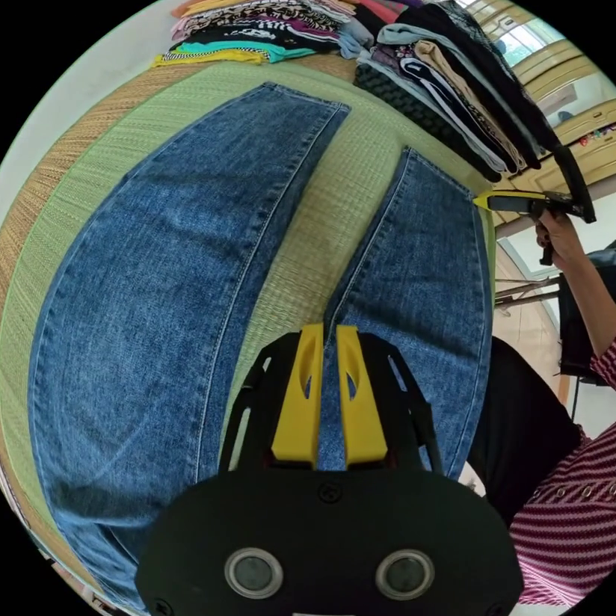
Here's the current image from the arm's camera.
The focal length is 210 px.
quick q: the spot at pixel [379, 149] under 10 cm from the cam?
nope

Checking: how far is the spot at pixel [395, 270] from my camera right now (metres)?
Around 0.203 m.

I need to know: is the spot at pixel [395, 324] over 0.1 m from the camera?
yep

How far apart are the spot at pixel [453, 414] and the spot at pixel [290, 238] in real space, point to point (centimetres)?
approx 25.8 cm

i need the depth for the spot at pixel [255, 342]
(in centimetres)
About 17.7 cm from the camera.

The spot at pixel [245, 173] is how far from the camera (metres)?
Around 0.195 m.

